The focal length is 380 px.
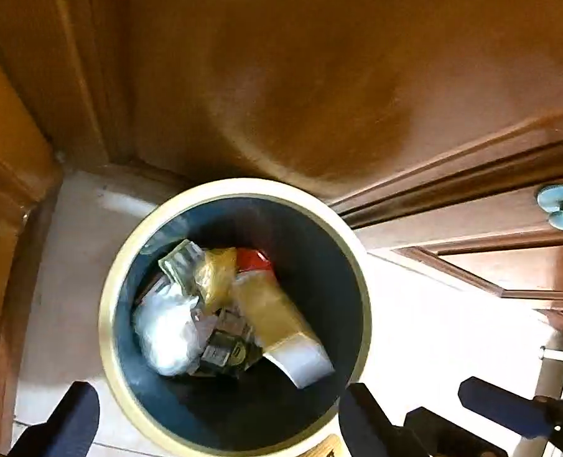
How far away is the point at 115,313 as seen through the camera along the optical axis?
25.6 cm

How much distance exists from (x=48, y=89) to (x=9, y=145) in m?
0.06

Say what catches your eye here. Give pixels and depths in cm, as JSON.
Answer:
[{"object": "white crumpled bag", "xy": [163, 332], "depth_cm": 38.9}, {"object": "round bin", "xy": [117, 267], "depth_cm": 25.4}]

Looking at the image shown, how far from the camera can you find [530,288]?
47.7 cm

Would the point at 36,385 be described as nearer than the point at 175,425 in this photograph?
No

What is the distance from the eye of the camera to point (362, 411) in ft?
0.32

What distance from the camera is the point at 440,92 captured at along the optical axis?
0.521ft

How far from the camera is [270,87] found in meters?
0.20

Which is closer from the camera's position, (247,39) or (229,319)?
(247,39)

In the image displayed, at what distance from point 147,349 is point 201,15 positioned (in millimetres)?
340

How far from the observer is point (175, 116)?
25.2cm

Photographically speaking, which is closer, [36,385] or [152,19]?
[152,19]

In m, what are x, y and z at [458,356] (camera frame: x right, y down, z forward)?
(0.355, 0.230, 0.663)

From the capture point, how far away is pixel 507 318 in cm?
72.5

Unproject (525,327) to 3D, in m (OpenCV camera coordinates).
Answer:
(0.589, 0.201, 0.756)

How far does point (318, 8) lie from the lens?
0.431 feet

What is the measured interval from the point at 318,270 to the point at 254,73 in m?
0.25

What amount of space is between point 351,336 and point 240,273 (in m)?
0.15
